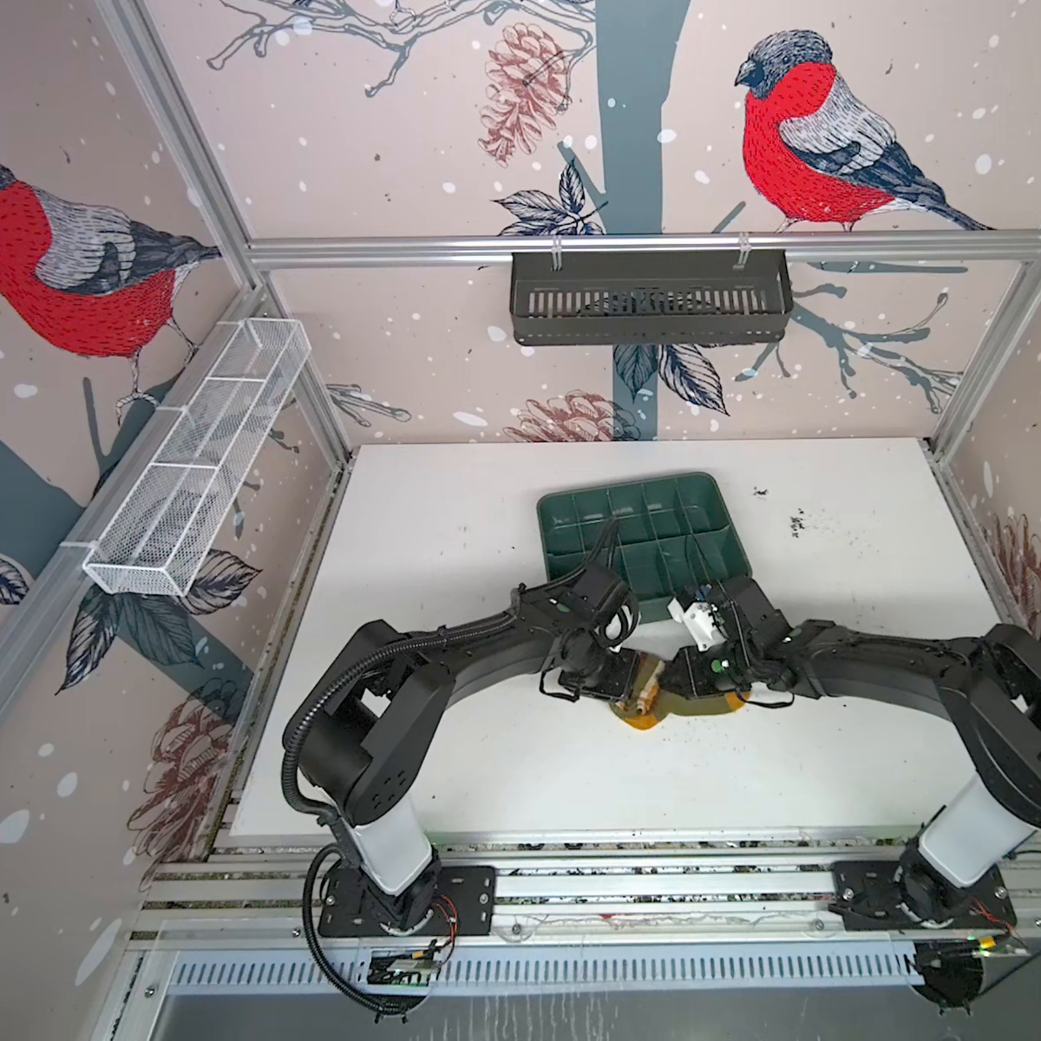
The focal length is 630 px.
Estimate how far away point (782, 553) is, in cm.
107.6
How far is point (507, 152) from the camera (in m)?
0.872
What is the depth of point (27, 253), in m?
0.619
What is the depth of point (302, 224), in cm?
91.4
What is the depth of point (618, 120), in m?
0.844
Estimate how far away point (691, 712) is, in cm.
88.3
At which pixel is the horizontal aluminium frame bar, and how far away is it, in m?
(934, 246), 0.932 m
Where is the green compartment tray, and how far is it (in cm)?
(672, 533), 110.4 cm
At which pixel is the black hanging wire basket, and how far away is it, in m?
(555, 298), 0.952 m
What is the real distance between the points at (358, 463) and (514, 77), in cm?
72.9
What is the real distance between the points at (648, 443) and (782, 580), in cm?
38.0
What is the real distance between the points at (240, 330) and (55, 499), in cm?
34.5
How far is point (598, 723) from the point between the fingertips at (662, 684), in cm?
10.6
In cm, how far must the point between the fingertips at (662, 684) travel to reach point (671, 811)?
16.2
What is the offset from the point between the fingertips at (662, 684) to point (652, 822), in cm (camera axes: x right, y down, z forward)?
-1.8, 16.0, -7.2
